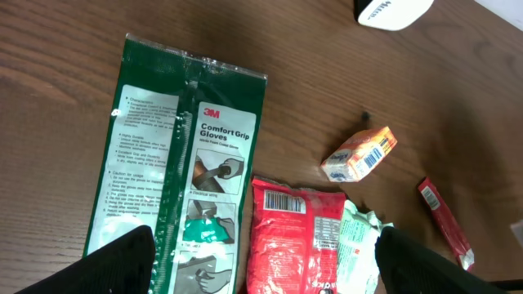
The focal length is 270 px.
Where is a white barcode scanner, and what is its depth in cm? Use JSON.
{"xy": [386, 15], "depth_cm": 34.3}
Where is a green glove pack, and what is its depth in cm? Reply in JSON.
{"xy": [185, 113], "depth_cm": 25.3}
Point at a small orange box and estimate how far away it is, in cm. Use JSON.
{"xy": [360, 153], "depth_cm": 27.7}
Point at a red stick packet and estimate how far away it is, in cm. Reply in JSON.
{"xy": [442, 215], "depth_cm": 36.8}
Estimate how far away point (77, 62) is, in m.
0.235
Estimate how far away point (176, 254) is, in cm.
24.0
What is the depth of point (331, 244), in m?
0.273
